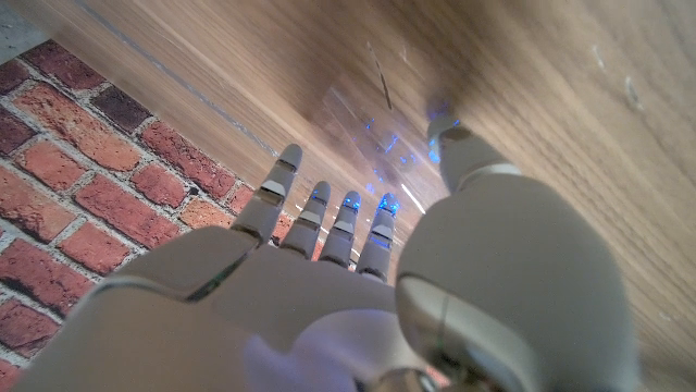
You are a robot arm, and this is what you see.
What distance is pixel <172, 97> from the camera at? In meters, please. 0.336 meters
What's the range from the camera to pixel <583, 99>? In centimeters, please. 8.8 centimeters
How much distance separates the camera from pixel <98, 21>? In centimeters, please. 26.6 centimeters
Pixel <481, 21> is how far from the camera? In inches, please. 3.4 inches
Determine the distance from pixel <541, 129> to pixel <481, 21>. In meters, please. 0.050 meters
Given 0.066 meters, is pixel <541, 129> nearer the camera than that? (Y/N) N
